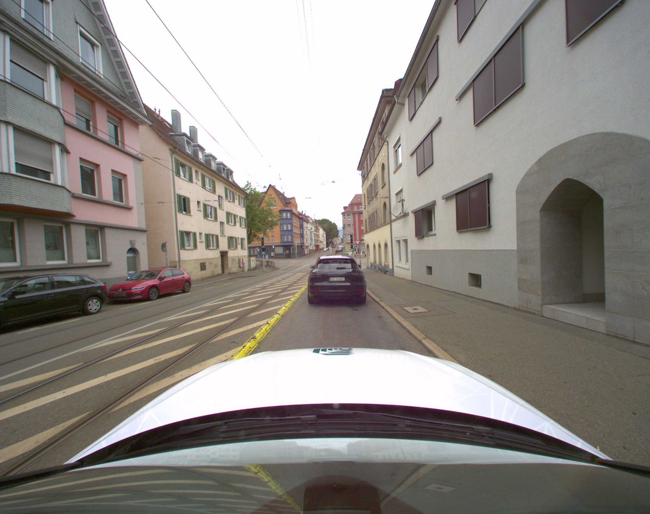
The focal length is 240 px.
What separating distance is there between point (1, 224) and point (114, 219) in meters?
4.40

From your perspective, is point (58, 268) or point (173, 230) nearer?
point (58, 268)

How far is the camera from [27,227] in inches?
384

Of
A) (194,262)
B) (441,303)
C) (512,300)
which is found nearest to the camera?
(512,300)

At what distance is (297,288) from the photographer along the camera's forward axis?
12.8 metres

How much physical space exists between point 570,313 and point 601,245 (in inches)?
51.6

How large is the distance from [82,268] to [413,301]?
1519 centimetres

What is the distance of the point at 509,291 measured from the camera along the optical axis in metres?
5.90

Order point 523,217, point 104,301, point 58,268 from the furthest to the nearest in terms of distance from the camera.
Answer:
1. point 58,268
2. point 104,301
3. point 523,217

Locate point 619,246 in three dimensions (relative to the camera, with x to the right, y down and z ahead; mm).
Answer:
(4261, -130, 3572)

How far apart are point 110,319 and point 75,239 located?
24.6ft

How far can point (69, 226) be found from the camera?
37.4 ft

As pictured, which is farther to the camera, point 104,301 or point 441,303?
point 104,301

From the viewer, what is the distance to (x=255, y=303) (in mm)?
8461

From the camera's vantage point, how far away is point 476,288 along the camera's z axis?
23.7 ft

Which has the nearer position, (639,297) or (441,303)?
(639,297)

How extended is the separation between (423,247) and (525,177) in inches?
244

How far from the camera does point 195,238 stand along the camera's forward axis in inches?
854

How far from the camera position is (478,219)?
684cm

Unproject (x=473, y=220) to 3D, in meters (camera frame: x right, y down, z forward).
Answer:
(4.16, -1.01, 7.04)

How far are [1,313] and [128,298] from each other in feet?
14.4

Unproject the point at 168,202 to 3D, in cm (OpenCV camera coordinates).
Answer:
(-1244, -403, 1880)

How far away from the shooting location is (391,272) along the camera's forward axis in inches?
721
